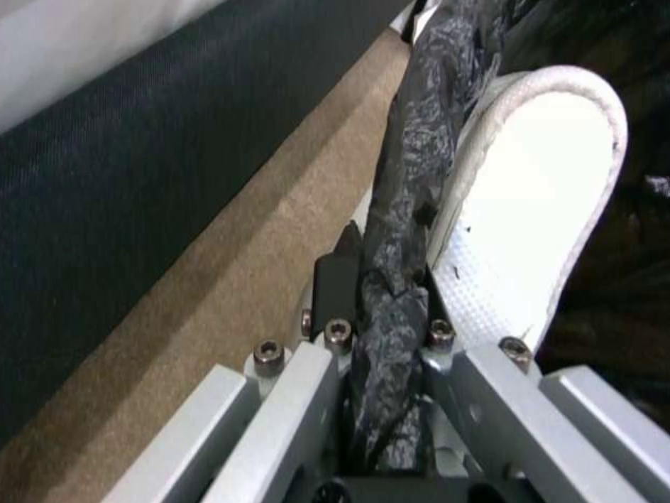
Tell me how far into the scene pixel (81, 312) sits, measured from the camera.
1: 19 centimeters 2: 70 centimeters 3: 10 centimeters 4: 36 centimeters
1
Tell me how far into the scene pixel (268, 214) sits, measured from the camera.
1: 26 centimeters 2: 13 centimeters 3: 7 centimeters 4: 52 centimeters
4
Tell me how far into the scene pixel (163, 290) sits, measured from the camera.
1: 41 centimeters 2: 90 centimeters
1
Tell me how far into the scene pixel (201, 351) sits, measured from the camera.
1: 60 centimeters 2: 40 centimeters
2
